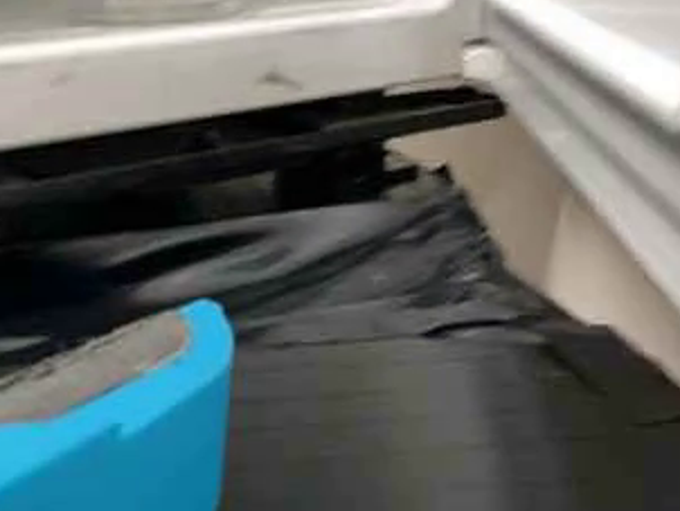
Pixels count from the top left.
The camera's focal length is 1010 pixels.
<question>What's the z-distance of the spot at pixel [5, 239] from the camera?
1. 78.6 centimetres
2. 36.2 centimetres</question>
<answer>2. 36.2 centimetres</answer>
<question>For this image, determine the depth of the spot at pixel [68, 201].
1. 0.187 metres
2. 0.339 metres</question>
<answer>2. 0.339 metres</answer>
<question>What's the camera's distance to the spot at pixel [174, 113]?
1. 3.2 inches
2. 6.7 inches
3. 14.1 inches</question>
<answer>3. 14.1 inches</answer>
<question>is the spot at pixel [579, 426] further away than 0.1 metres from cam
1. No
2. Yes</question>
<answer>2. Yes</answer>
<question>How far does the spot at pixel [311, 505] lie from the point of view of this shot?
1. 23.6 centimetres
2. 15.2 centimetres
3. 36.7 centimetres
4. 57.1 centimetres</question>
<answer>1. 23.6 centimetres</answer>
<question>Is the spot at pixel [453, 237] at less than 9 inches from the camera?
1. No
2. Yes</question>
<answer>1. No</answer>
